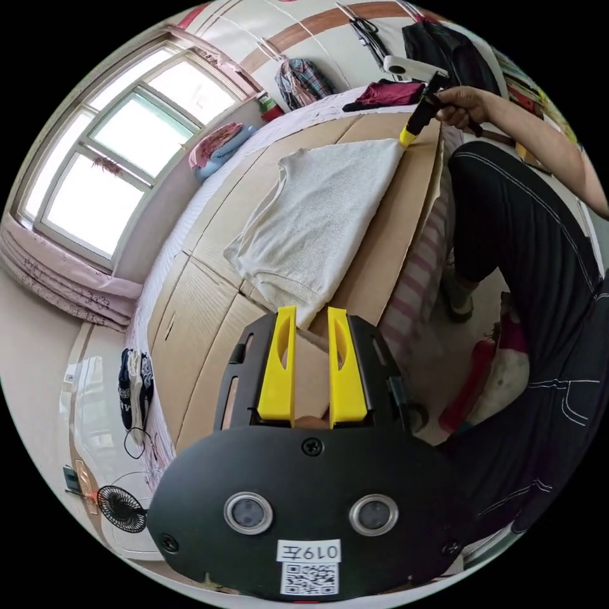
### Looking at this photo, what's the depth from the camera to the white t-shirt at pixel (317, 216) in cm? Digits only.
29.3

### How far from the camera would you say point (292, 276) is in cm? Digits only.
27.6

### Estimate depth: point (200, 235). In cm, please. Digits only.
73.6

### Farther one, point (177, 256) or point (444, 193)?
point (177, 256)

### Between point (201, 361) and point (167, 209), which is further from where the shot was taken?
point (167, 209)

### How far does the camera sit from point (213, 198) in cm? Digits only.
88.9

